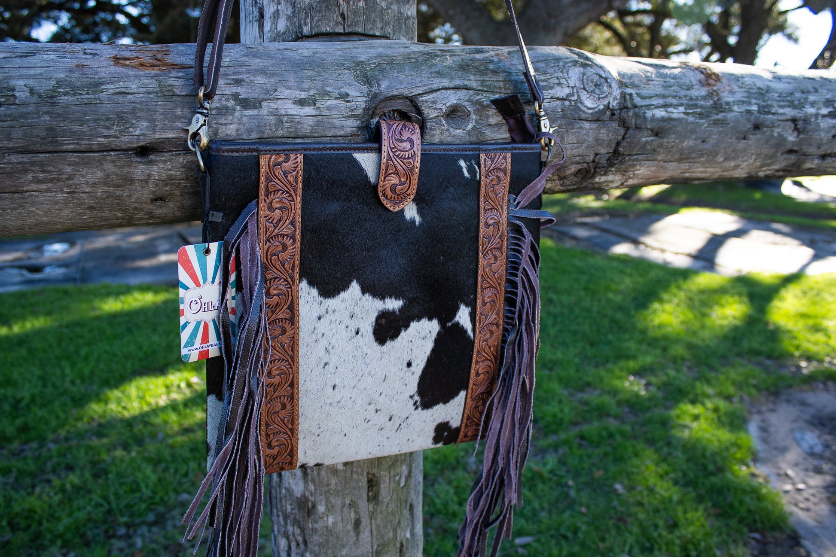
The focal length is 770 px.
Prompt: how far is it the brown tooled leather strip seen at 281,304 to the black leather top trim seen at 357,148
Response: 147 mm

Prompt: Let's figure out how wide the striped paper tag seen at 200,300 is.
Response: 44 mm

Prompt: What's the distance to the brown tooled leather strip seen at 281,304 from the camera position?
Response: 649 mm

